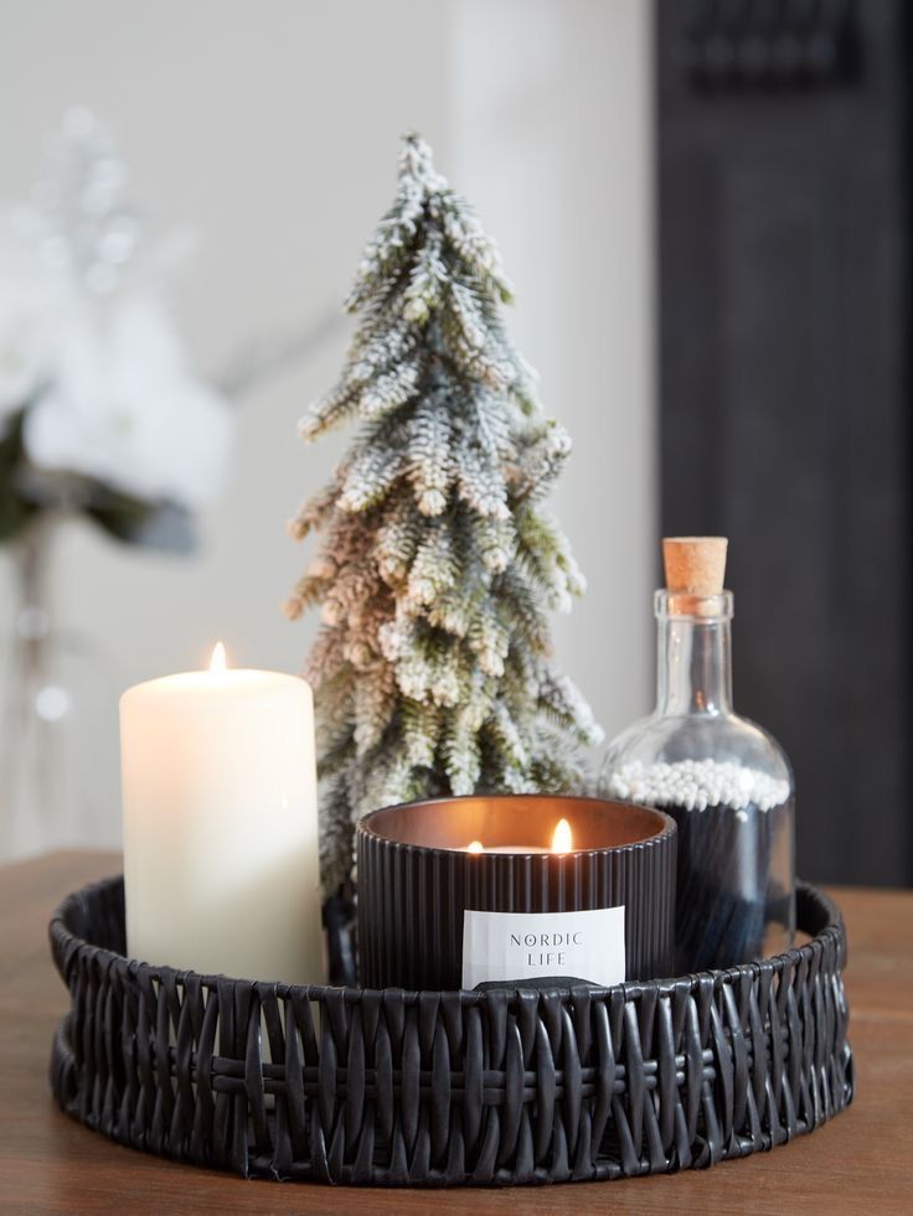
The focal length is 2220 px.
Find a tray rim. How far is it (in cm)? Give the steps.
Location: (470, 998)
Edges: (55, 961), (842, 961)
Size in the image = 842 - 55 = 787 px
Actual size ~ 30.3 cm
Depth = focal length * actual size / size in the image = 2220 * 30.3 / 787 = 85.5 cm
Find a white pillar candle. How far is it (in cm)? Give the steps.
Location: (222, 823)
Edges: (217, 647), (237, 977)
Size in the image = sqrt((237 - 217)**2 + (977 - 647)**2) = 331 px
Actual size ~ 12.8 cm
Depth = focal length * actual size / size in the image = 2220 * 12.8 / 331 = 85.8 cm
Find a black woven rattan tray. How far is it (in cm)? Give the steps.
Location: (447, 1064)
Edges: (56, 1064), (850, 1070)
Size in the image = sqrt((850 - 56)**2 + (1070 - 1064)**2) = 794 px
Actual size ~ 28.6 cm
Depth = focal length * actual size / size in the image = 2220 * 28.6 / 794 = 80.0 cm
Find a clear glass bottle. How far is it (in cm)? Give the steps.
Location: (711, 792)
Edges: (674, 591), (744, 960)
Size in the image = sqrt((744 - 674)**2 + (960 - 591)**2) = 376 px
Actual size ~ 15.5 cm
Depth = focal length * actual size / size in the image = 2220 * 15.5 / 376 = 91.5 cm
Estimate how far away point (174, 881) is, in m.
0.86
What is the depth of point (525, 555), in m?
0.95
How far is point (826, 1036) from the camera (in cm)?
85.7
